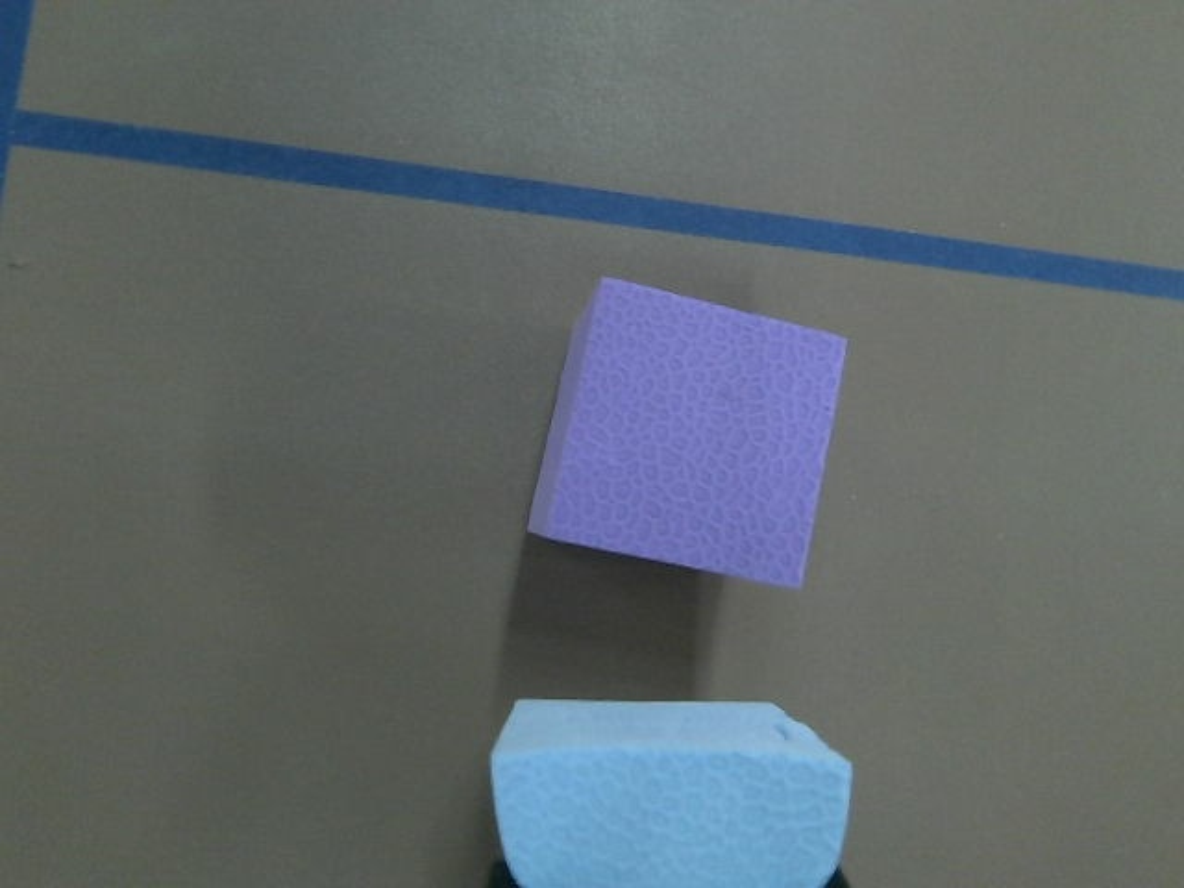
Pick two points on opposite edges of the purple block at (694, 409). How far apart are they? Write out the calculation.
Actual span ≈ 6.1 cm
Edges: (663, 561), (717, 304)
Span in pixels = √((717 - 663)² + (561 - 304)²) = 263 px
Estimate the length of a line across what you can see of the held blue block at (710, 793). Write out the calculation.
Actual span ≈ 6.3 cm
Edges: (491, 793), (851, 793)
Span in pixels = 851 - 491 = 360 px
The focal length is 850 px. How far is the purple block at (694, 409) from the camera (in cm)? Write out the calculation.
Depth = focal length × actual span / span in pixels = 850 × 6.1 / 263 = 19.7 cm
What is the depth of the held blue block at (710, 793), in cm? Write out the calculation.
Depth = focal length × actual span / span in pixels = 850 × 6.3 / 360 = 14.9 cm
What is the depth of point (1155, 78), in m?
0.29
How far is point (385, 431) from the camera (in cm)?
24.4
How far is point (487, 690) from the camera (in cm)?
24.4
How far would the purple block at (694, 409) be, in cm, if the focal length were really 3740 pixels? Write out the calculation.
Depth = focal length × actual span / span in pixels = 3740 × 6.1 / 263 = 86.7 cm
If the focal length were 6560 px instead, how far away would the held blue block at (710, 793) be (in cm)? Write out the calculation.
Depth = focal length × actual span / span in pixels = 6560 × 6.3 / 360 = 114.8 cm
